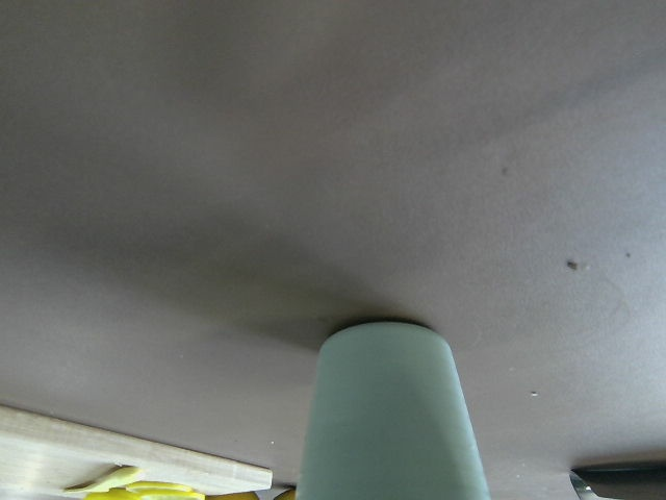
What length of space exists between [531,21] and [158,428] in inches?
13.49

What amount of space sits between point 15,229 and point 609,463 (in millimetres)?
470

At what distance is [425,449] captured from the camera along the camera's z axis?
159 millimetres

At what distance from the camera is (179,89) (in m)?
0.104

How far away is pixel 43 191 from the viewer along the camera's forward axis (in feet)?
0.435

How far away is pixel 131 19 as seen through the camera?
91mm

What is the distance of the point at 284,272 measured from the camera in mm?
166

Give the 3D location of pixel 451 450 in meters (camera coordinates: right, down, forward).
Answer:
(0.039, 0.068, 0.162)

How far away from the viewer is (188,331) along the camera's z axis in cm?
20.7

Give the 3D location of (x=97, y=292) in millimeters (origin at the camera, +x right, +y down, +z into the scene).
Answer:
(-88, 16, 179)

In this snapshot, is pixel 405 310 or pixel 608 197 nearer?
pixel 608 197

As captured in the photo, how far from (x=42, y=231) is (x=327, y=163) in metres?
0.094

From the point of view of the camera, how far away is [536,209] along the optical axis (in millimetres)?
136

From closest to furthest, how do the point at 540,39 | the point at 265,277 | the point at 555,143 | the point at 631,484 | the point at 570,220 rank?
the point at 540,39 → the point at 555,143 → the point at 570,220 → the point at 265,277 → the point at 631,484

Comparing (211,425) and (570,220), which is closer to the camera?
(570,220)

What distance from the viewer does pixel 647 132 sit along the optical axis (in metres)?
0.112

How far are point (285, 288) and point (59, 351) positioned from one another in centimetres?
12.8

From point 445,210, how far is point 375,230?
22 millimetres

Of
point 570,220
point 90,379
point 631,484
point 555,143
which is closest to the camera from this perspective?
point 555,143

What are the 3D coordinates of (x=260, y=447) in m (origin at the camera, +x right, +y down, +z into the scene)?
(-0.059, 0.159, 0.384)

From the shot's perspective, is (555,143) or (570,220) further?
(570,220)

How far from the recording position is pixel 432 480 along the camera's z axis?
0.499 ft
